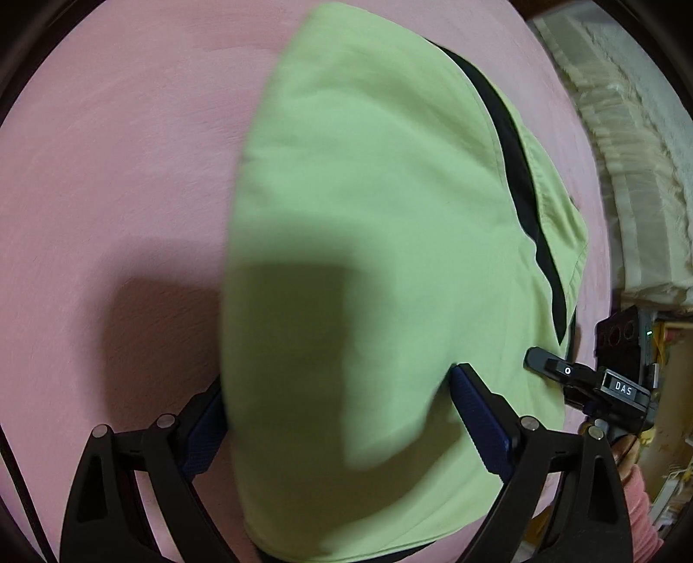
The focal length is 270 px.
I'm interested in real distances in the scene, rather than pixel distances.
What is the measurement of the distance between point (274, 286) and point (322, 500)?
9.5 centimetres

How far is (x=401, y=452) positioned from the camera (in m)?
0.108

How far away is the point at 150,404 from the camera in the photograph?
9.5 centimetres

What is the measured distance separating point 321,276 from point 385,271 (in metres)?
0.026

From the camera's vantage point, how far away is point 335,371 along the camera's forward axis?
0.096 m

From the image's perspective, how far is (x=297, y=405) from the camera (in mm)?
92

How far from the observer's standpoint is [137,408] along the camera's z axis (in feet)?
0.301

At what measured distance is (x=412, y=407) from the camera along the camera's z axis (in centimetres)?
10.9

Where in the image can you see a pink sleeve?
[641, 490]

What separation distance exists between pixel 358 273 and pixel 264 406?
0.201 feet

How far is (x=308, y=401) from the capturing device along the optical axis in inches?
3.67

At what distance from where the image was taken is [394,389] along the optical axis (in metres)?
0.104

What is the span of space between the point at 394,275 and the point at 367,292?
0.014 metres

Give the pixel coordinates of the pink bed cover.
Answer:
(108, 173)

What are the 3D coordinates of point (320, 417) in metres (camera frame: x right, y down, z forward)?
(-0.009, 0.046, 0.094)

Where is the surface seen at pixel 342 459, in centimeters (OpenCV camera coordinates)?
(-0.1, 6.8, 9.6)
